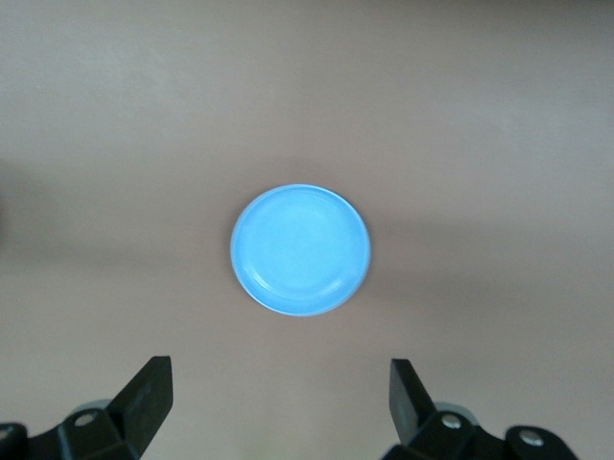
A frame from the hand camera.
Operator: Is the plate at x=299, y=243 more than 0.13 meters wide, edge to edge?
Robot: Yes.
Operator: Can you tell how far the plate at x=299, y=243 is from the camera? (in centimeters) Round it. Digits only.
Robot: 55
